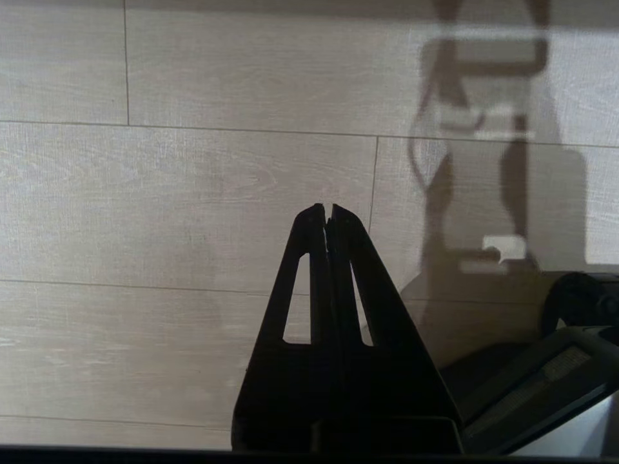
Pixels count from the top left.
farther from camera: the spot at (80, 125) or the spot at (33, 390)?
The spot at (33, 390)
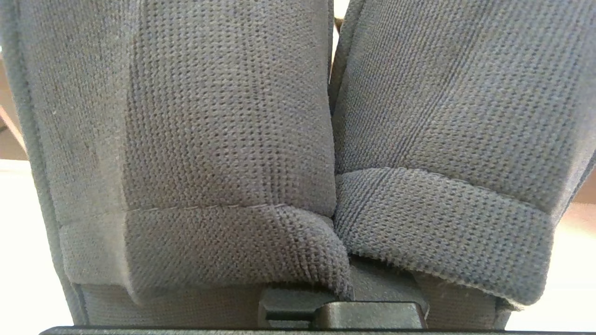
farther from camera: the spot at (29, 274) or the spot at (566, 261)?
The spot at (566, 261)
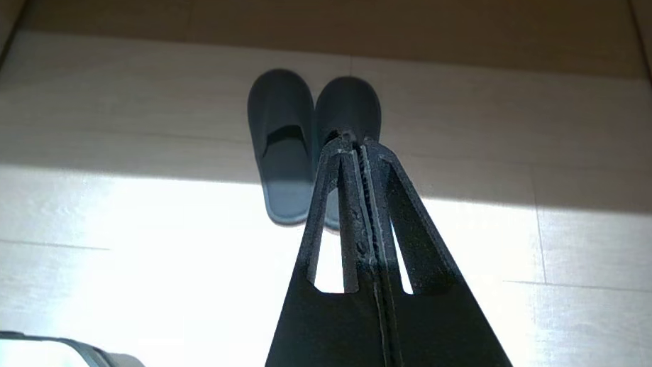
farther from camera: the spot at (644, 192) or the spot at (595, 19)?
The spot at (595, 19)
